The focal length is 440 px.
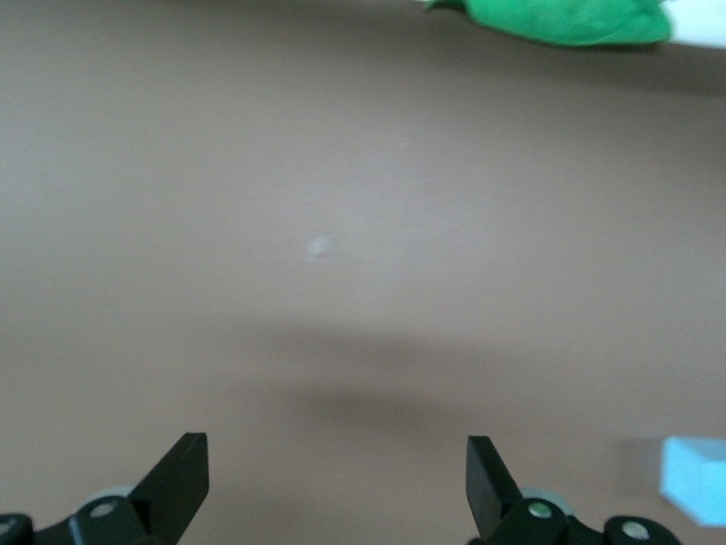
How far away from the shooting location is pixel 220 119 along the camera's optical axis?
0.468m

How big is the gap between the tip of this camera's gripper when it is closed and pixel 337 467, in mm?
341

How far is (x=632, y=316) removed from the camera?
459 millimetres

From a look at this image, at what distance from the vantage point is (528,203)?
1.510ft

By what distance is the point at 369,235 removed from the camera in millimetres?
466

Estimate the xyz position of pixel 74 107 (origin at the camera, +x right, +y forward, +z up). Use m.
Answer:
(-0.318, 0.474, 0.185)

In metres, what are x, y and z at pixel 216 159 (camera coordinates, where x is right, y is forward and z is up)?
(-0.161, 0.470, 0.126)

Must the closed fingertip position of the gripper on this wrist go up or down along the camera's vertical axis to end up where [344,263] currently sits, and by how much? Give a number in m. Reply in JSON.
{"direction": "up", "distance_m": 0.077}

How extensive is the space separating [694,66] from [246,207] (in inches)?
19.25

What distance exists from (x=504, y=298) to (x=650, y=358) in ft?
0.548

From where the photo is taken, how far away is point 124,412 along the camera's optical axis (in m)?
0.480

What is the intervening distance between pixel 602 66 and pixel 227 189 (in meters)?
0.415

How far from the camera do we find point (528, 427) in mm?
466

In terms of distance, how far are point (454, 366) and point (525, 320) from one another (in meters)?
0.089

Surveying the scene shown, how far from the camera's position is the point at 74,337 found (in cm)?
48.0

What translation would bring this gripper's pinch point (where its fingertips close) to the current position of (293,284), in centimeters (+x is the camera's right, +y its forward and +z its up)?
(-6.8, 30.6, 5.5)

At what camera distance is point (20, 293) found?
481mm

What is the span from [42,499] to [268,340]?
0.311 metres

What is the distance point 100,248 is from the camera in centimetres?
47.7

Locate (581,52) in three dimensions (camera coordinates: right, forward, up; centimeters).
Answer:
(22.5, 45.7, 23.6)

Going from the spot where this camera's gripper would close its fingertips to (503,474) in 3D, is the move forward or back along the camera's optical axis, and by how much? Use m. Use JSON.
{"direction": "back", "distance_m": 0.042}

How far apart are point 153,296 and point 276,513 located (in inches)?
10.68
